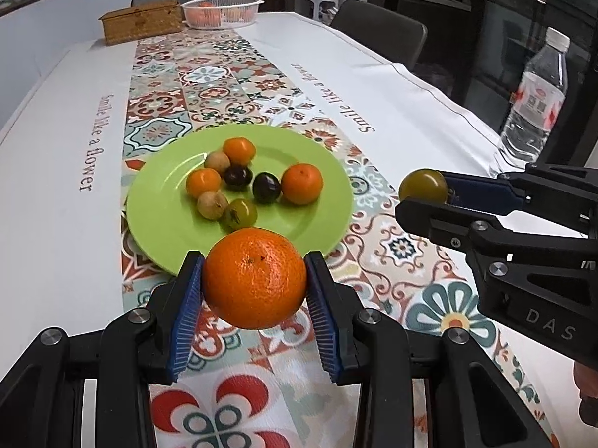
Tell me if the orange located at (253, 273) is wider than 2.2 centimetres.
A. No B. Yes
B. Yes

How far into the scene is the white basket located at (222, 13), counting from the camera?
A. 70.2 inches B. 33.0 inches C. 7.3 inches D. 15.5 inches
B. 33.0 inches

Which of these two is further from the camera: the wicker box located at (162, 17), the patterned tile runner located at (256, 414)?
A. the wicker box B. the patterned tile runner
A. the wicker box

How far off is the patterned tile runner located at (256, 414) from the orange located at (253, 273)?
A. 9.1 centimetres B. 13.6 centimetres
B. 13.6 centimetres

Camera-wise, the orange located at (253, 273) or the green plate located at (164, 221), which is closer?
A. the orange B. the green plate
A. the orange

